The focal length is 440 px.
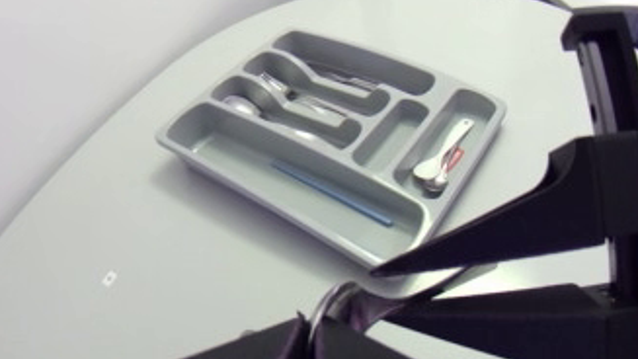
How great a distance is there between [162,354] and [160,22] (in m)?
0.595

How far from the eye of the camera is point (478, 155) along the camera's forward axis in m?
0.474

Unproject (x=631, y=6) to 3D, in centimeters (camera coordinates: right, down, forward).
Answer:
(66.6, -38.6, 72.7)

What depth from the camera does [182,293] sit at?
0.450 meters

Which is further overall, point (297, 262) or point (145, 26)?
point (145, 26)

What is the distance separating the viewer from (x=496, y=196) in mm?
468

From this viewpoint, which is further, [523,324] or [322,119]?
[322,119]

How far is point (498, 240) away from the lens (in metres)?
0.118

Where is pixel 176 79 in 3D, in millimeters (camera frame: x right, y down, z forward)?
(-250, -180, 740)

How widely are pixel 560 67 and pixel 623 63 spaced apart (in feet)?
1.910

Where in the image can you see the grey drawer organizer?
(281, 201)

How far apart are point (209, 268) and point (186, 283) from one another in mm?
31

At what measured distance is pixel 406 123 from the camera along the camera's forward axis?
545 mm

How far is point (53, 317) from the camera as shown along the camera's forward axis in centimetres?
45.2

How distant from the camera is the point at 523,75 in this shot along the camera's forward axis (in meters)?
0.601

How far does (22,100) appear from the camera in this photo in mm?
561

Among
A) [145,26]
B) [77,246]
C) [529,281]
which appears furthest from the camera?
[145,26]

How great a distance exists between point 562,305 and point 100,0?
74.4 centimetres
